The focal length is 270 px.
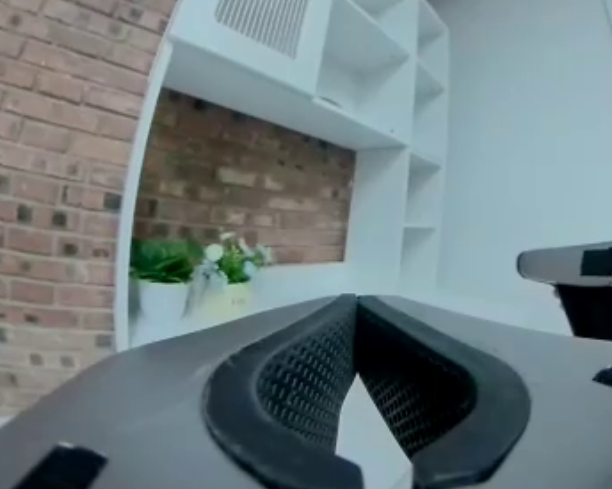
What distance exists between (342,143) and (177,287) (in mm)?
645

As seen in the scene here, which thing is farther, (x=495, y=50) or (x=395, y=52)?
(x=495, y=50)

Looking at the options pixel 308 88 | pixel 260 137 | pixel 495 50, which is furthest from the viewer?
pixel 495 50

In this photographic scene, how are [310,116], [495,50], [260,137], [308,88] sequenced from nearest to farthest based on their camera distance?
1. [308,88]
2. [310,116]
3. [260,137]
4. [495,50]

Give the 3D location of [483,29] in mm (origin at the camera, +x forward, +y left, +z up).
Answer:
(901, -912, 1070)

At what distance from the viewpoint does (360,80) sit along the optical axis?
0.859 metres

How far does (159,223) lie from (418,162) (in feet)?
2.806

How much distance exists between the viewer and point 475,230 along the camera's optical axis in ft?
3.511

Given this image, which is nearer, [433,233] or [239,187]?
[239,187]

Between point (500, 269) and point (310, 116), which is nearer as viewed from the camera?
point (310, 116)

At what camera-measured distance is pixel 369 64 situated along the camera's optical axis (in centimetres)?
79.0

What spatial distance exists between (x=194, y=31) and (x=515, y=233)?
4.144 feet

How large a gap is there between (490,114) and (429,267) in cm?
76.8

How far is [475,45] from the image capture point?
37.23 inches

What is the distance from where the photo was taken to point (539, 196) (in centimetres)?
85.1

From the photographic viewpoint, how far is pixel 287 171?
85.6cm

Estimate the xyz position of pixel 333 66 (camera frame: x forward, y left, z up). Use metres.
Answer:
(0.789, -0.082, 0.609)

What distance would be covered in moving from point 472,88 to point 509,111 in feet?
0.776

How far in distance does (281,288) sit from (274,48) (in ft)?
2.116

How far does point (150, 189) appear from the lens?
0.634 metres

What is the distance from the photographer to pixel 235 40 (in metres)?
0.365

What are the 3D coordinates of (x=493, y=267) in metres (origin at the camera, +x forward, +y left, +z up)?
(1.023, -0.791, -0.142)

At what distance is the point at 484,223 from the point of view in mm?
1037
